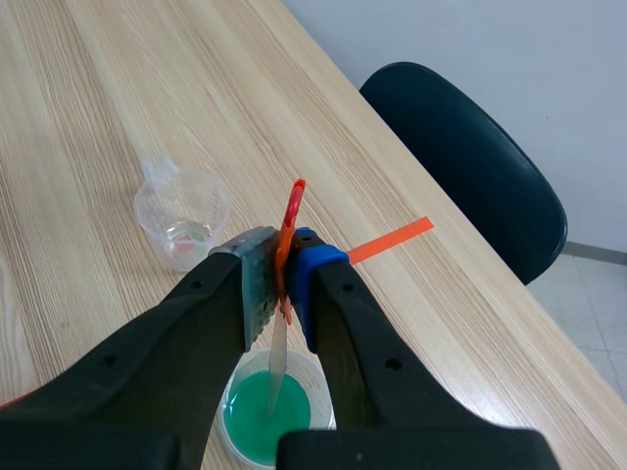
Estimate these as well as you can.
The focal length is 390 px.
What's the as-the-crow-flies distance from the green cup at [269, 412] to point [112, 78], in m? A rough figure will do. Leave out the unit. 0.53
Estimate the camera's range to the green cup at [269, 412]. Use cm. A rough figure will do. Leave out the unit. 36
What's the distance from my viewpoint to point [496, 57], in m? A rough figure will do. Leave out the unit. 0.91
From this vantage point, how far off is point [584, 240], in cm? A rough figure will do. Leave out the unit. 148
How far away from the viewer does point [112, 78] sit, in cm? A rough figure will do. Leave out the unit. 57
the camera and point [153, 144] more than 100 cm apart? No
